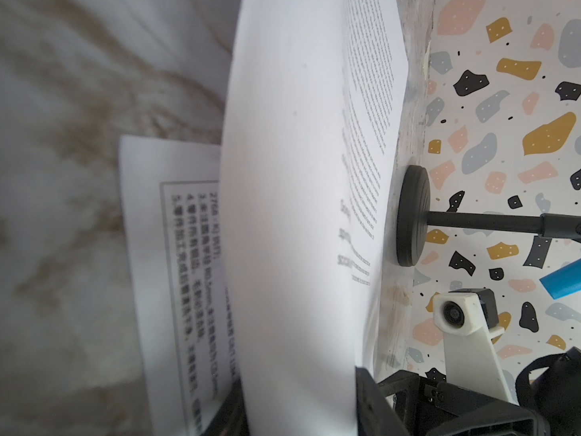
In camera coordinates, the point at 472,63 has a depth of 370mm.
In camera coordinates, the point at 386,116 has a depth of 194mm.
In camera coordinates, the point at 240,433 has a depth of 69mm.
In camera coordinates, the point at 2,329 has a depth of 43mm.
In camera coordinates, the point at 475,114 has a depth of 381mm.
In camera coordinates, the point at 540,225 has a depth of 238mm.
